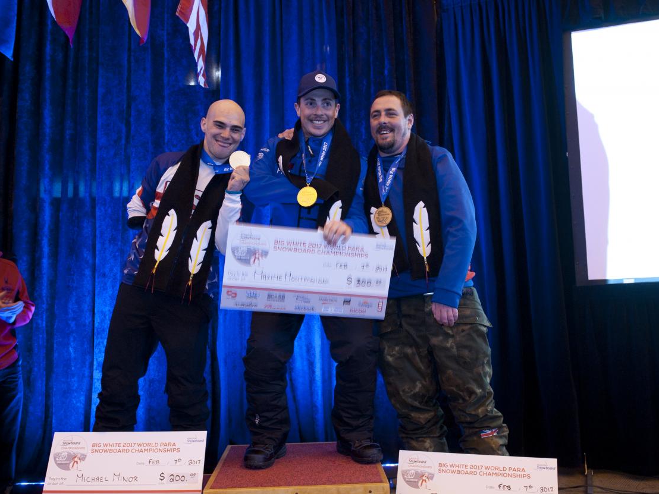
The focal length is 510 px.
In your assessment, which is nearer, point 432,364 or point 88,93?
point 432,364

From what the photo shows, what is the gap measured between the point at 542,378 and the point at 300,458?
1666mm

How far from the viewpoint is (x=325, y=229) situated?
2086mm

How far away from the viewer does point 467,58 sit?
3440mm

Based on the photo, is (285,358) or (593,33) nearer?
(285,358)

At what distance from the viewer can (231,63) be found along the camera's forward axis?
11.2ft

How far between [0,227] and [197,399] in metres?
1.94

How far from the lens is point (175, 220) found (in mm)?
2372

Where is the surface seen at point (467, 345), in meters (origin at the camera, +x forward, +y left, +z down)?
(2.21, -0.60, 0.42)

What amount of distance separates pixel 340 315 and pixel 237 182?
0.73m

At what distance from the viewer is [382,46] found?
349 cm

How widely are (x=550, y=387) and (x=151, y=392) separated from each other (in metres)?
2.47

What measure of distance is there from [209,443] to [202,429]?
851mm

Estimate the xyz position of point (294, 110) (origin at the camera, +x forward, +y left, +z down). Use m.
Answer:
(3.41, 0.23, -0.91)

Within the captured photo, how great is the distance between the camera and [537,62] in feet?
10.9

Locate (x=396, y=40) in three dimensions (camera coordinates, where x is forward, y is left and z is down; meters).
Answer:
(3.53, -0.46, -1.43)

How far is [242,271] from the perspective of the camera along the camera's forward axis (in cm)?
206

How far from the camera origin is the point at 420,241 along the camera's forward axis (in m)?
2.30

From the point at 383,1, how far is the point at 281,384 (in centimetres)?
269

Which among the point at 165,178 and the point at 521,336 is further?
the point at 521,336

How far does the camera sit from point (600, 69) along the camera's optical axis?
317cm
